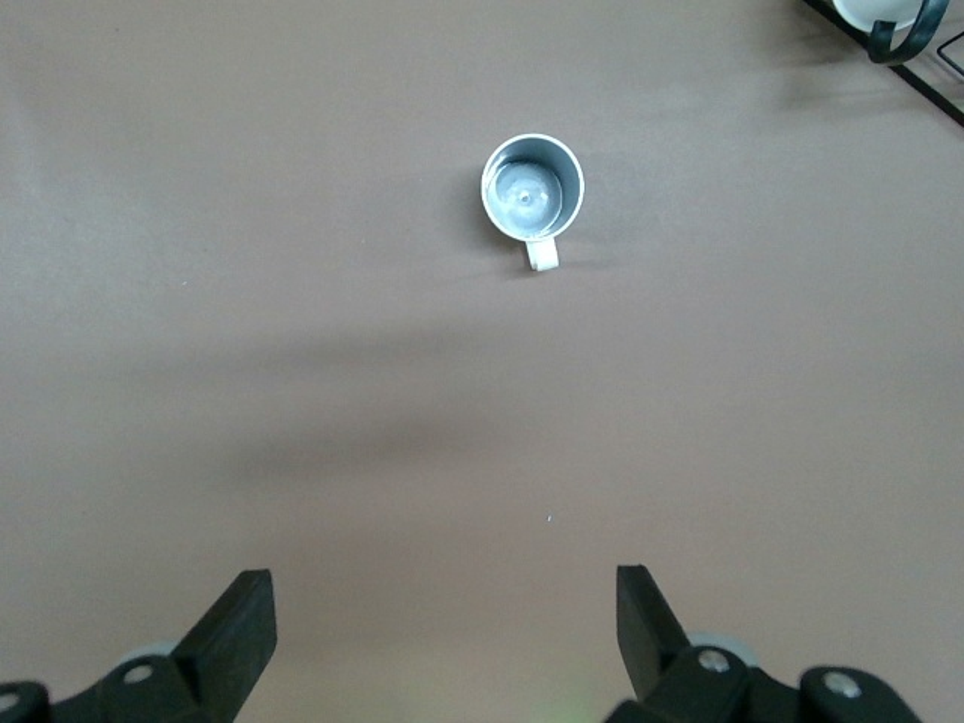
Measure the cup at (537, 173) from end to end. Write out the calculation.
Real size ≈ 9.5 cm
Edge pixels: (513, 236), (551, 138)
Size in pixels = sqrt((551 - 513)^2 + (236 - 138)^2) = 105 px
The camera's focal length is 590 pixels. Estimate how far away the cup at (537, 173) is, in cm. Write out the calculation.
Depth = focal length * real size / size in pixels = 590 * 9.5 / 105 = 53.4 cm
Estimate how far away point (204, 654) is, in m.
0.114
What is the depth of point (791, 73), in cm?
53.2
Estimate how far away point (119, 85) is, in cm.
53.8
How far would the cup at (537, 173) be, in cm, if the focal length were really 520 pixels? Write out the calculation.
Depth = focal length * real size / size in pixels = 520 * 9.5 / 105 = 47.0 cm
